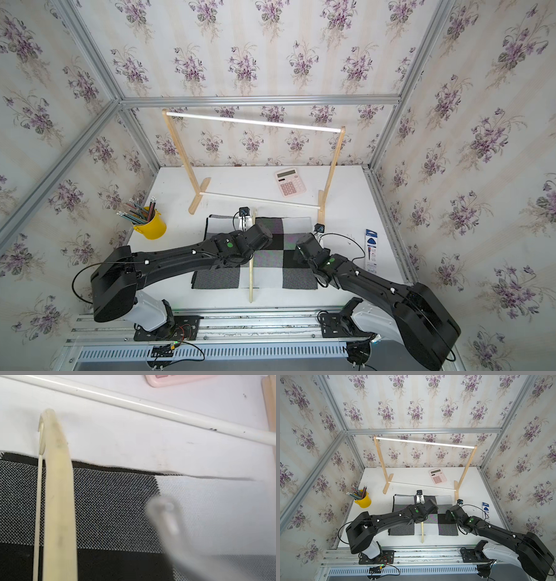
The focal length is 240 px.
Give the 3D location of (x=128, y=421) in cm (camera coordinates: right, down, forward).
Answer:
(-1.4, -6.3, 30.7)

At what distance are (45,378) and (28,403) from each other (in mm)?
34

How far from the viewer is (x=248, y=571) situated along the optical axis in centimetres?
27.4

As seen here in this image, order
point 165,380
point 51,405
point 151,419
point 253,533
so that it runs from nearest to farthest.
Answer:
point 51,405, point 253,533, point 151,419, point 165,380

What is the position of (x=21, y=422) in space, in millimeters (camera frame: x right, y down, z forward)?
(-127, -60, 249)

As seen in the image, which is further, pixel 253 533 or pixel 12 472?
pixel 253 533

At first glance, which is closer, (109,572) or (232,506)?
(109,572)

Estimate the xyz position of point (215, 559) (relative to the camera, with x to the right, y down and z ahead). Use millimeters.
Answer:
(70, 75, 265)

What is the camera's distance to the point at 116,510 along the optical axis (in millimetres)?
242

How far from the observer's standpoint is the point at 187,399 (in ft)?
1.180

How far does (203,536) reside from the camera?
10.64 inches

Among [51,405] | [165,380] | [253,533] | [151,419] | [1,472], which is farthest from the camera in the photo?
[165,380]

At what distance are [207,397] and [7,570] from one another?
12.71 inches

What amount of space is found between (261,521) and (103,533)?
17.6 cm

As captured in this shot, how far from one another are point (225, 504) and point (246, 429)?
97 millimetres

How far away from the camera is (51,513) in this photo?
91 millimetres

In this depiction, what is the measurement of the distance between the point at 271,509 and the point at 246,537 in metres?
0.056

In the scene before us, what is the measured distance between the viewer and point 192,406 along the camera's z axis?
358mm

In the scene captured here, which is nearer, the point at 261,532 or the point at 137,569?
the point at 137,569

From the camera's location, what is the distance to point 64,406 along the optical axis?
0.280 m

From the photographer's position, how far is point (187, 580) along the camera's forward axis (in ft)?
0.798

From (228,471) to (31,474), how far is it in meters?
0.230

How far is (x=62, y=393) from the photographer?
0.286 m
